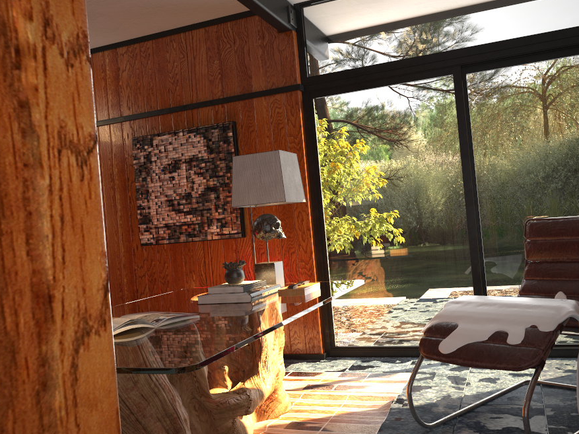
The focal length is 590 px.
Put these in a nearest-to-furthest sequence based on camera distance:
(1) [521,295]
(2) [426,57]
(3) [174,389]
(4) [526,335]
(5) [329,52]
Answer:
1. (3) [174,389]
2. (4) [526,335]
3. (1) [521,295]
4. (2) [426,57]
5. (5) [329,52]

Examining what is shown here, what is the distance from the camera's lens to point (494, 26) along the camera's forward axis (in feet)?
12.5

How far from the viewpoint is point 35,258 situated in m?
0.37

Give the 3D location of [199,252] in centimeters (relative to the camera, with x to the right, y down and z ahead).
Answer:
(-70, 28, 452)

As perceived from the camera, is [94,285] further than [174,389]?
No

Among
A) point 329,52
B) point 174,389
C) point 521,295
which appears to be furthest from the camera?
point 329,52

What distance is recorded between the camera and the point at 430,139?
396cm

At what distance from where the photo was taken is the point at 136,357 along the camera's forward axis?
165 centimetres

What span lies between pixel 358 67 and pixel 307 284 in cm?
187

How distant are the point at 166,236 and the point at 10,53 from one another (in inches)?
168

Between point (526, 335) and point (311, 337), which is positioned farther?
point (311, 337)

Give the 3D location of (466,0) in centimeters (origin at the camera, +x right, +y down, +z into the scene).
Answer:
(116, -142, 386)

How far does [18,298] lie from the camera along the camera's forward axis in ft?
1.15

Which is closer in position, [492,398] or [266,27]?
[492,398]

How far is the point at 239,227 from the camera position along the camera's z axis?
4.32m

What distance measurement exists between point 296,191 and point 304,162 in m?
1.02

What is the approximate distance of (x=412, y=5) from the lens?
399cm

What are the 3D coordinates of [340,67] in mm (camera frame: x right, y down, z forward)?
(362, -1064, 4175)

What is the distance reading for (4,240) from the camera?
345 millimetres

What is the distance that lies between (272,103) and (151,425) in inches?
108

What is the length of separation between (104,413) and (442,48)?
12.8ft

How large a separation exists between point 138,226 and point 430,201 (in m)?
2.31

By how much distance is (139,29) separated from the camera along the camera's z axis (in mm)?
4487
